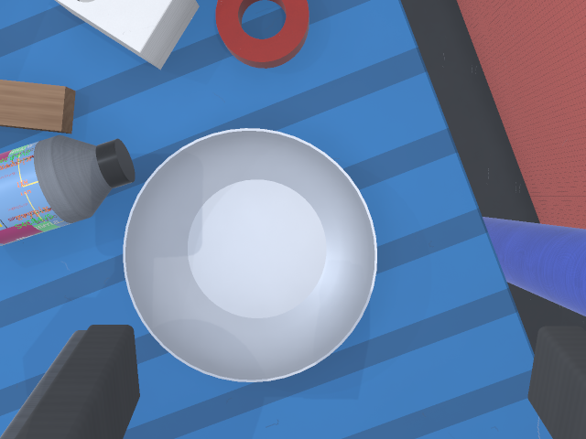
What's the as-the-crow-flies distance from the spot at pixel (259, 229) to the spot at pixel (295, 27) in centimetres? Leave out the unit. 14
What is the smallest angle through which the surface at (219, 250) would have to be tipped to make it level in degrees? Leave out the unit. 0
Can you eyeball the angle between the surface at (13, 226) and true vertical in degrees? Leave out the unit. 42
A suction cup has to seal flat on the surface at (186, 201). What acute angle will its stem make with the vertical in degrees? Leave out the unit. 40
